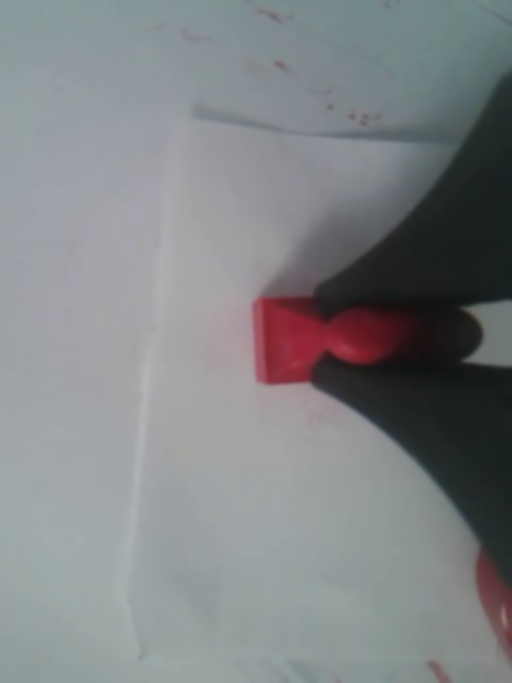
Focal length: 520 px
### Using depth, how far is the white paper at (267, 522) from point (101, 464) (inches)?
1.6 inches

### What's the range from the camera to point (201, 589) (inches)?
4.9 inches

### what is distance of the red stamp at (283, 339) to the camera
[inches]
4.4 inches

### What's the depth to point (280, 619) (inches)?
5.0 inches

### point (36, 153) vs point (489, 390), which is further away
point (36, 153)

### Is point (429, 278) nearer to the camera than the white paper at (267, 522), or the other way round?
point (429, 278)

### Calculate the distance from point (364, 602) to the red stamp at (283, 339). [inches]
2.7 inches

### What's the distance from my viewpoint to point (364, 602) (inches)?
5.1 inches

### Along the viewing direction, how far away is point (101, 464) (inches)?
4.9 inches

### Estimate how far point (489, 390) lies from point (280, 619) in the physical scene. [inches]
3.5 inches

